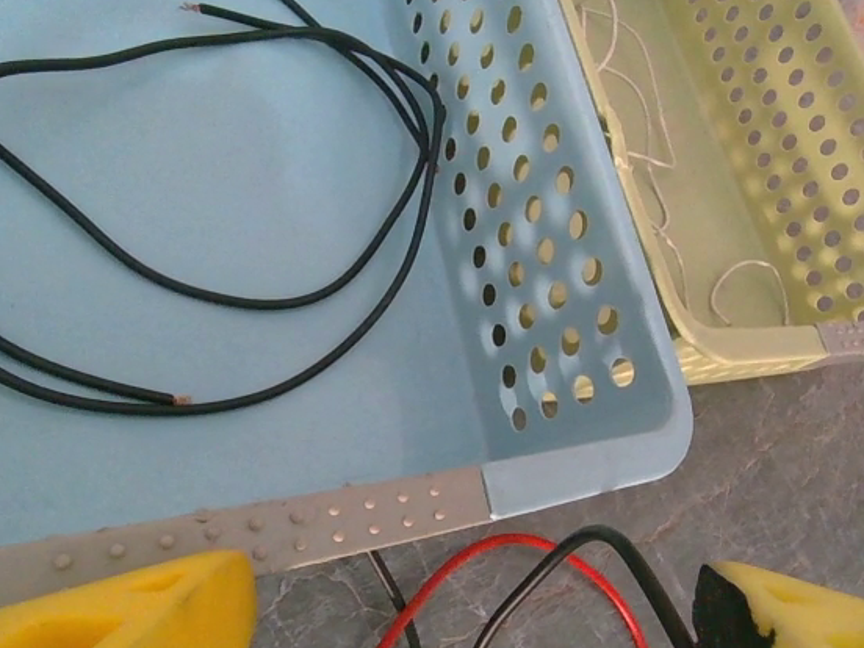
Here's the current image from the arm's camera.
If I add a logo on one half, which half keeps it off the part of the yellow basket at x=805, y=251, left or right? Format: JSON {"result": "left"}
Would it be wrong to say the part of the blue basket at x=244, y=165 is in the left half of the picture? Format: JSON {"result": "no"}
